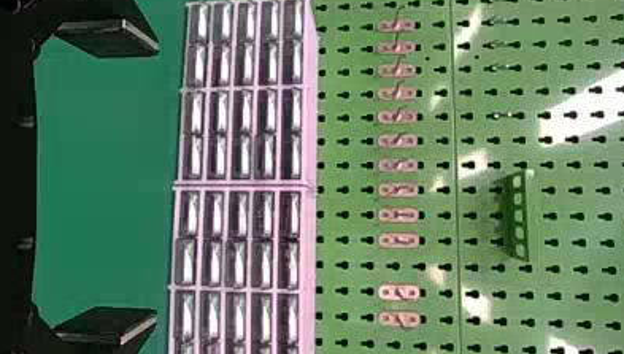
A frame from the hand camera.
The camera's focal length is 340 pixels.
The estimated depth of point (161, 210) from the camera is 547 mm.
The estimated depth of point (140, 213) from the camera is 499 mm.
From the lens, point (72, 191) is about 386 mm away.
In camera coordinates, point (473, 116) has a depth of 676 mm.
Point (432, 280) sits 648 mm from the camera.
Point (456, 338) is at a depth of 628 mm.
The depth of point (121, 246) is 461 mm.
